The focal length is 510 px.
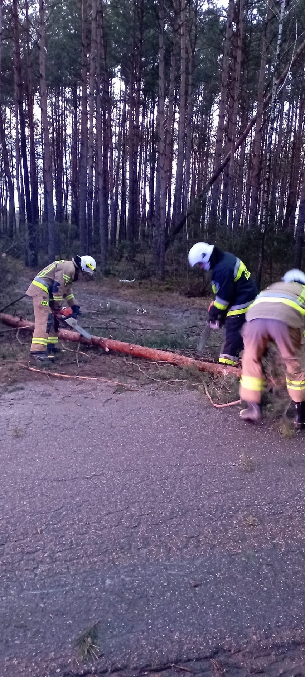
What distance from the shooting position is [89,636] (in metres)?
2.34

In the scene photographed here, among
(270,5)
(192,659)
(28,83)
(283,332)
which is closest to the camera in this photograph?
(192,659)

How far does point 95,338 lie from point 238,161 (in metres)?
17.8

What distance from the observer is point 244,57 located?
22109 mm

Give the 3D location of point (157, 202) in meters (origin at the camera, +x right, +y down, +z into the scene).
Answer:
(0.21, -5.49, 20.69)

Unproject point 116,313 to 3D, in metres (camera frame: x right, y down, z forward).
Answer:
(-0.85, -0.59, 12.02)

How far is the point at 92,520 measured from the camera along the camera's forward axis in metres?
3.33

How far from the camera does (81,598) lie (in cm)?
261

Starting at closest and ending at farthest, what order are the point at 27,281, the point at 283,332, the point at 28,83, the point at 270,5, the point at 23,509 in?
the point at 23,509 < the point at 283,332 < the point at 270,5 < the point at 27,281 < the point at 28,83

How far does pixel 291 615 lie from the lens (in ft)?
8.21

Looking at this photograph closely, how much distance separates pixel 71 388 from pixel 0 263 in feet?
18.4

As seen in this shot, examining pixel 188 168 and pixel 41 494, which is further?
pixel 188 168

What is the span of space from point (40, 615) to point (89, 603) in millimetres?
245

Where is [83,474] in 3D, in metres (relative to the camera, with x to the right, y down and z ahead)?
(-0.53, 1.05, 3.97)

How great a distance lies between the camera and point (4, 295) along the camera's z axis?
10.7m

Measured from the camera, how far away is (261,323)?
178 inches

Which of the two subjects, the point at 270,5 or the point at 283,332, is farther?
the point at 270,5

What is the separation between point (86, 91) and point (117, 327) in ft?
47.4

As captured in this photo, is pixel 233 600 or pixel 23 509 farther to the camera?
pixel 23 509

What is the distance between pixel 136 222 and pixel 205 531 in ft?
98.3

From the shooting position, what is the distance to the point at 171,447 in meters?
4.49

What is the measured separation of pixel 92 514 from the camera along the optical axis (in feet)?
11.1

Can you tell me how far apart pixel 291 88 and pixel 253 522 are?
80.9ft
